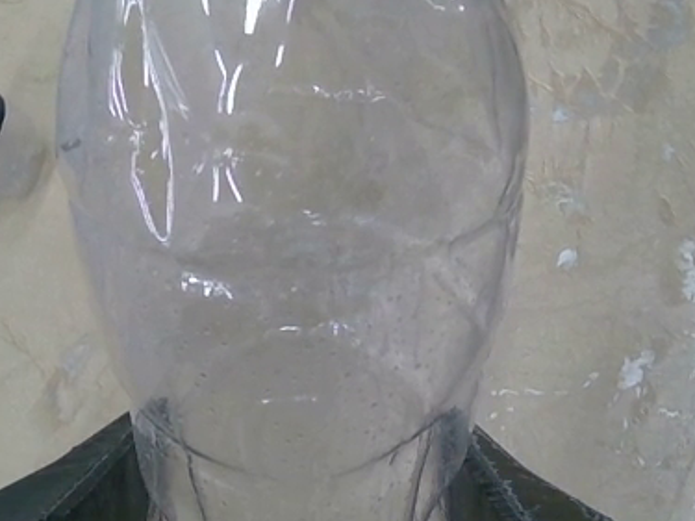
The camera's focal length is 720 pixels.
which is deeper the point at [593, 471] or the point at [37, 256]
The point at [37, 256], it's more distant.
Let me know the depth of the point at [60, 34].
Maybe 472 millimeters.
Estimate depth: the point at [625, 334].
Roughly 312 millimeters.
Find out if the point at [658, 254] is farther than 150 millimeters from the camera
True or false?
true
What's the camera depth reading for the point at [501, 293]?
The depth is 337 millimeters.
